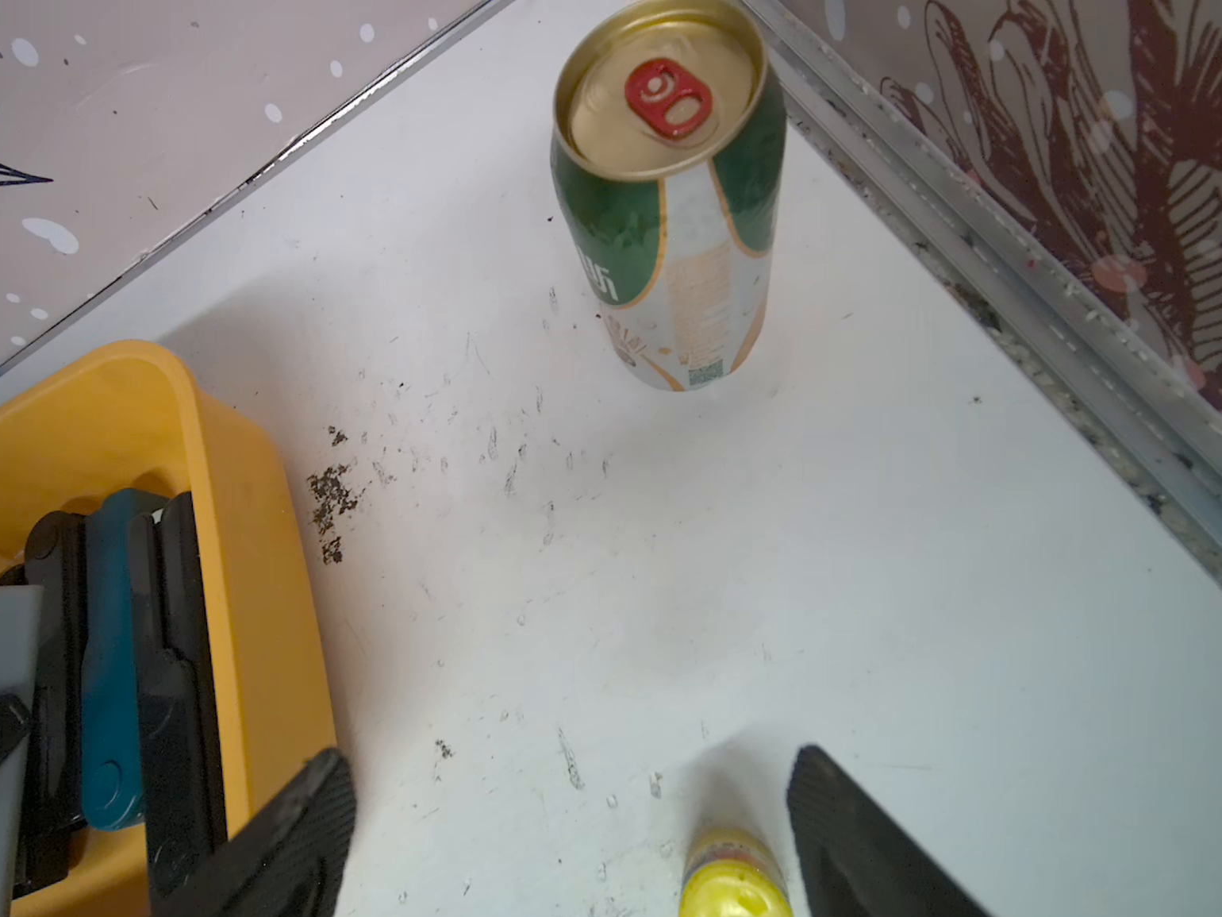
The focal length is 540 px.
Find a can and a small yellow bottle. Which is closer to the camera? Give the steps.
Can: pixel (666, 97), depth ~ 13.4 cm
Small yellow bottle: pixel (735, 911), depth ~ 15.4 cm
Depths: 13.4 < 15.4
Answer: can
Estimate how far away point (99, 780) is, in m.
0.221
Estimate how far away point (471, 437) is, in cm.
25.7
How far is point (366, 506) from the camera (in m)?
0.262
